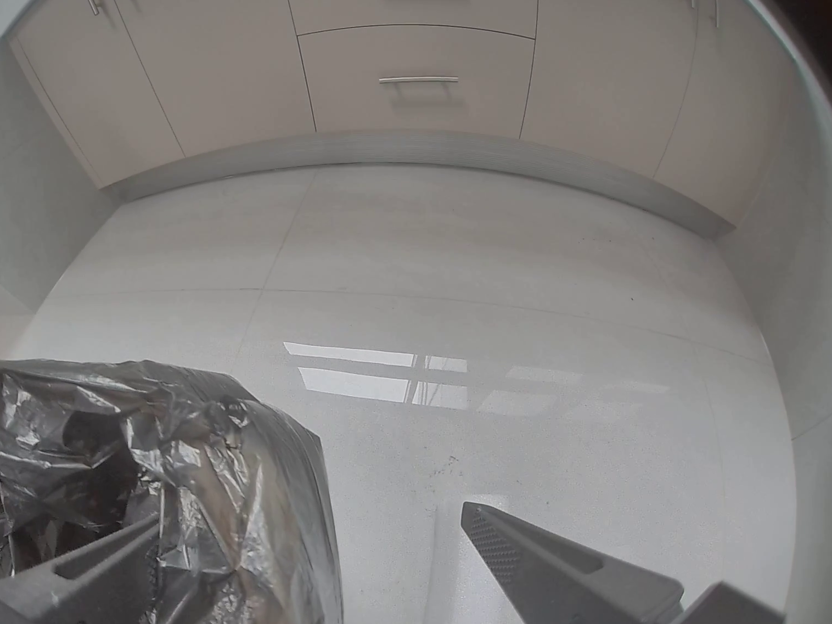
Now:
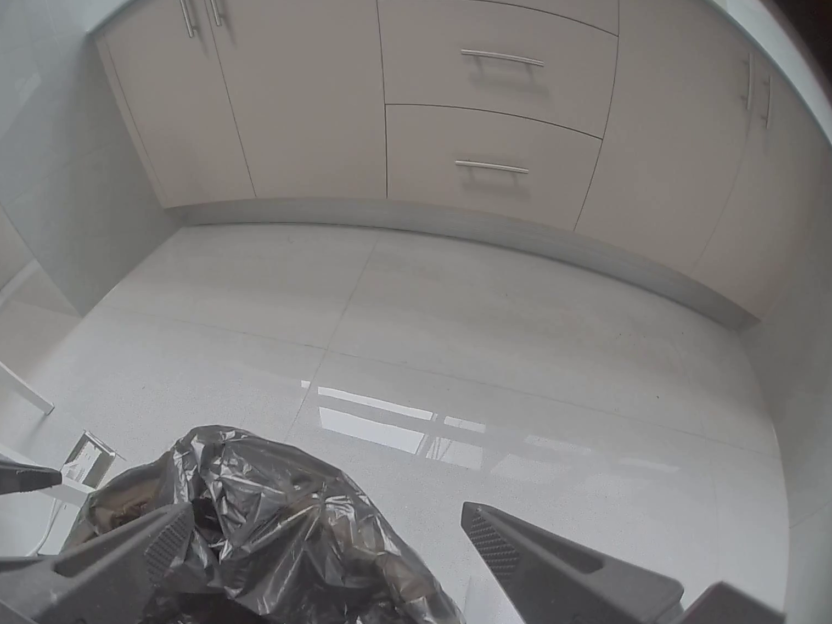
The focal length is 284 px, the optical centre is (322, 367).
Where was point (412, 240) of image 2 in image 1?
[351, 171]
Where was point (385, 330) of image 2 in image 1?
[323, 260]
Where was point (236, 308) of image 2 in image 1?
[174, 268]
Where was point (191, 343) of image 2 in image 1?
[132, 311]
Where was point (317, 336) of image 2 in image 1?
[253, 278]
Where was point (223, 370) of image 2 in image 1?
[163, 330]
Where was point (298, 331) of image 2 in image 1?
[234, 277]
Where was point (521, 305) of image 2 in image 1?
[470, 218]
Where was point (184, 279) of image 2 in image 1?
[124, 252]
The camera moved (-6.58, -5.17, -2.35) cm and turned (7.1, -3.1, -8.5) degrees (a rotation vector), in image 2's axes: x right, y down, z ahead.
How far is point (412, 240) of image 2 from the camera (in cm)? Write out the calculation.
In image 1: (351, 171)
Lens distortion: too large to triangulate
Depth by eye ~ 69.1 cm
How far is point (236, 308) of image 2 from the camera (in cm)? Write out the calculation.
In image 1: (174, 268)
Lens distortion: too large to triangulate
Depth by eye ~ 61.2 cm
